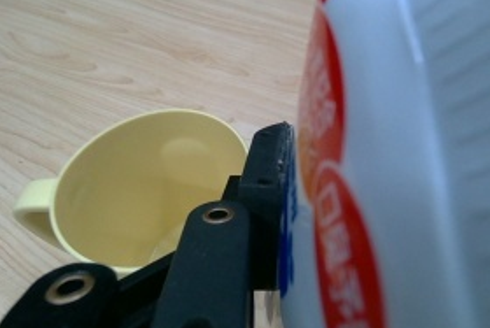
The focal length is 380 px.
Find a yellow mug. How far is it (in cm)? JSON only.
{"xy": [109, 211], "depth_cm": 19.7}
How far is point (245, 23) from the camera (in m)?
0.423
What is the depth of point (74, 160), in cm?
17.4
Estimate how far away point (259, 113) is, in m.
0.333
